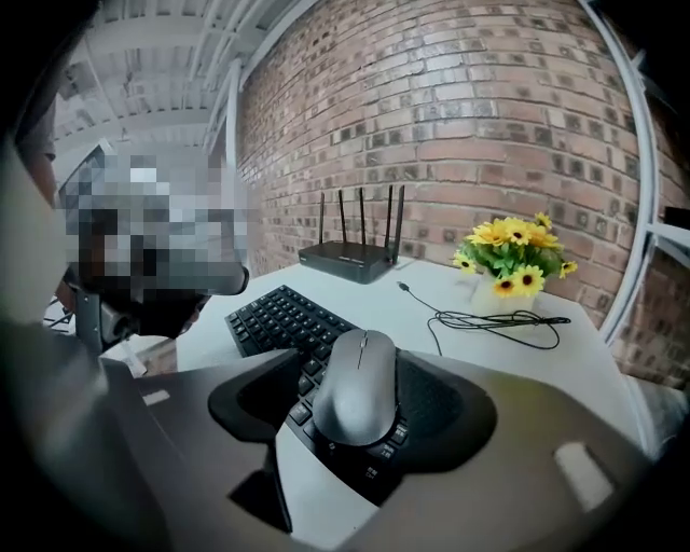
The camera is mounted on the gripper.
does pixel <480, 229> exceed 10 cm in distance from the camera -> yes
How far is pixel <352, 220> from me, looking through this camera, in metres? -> 0.632 m
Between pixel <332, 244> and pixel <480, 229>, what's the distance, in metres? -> 0.410 m
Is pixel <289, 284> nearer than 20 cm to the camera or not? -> no
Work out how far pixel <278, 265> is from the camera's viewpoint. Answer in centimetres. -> 123.5 cm
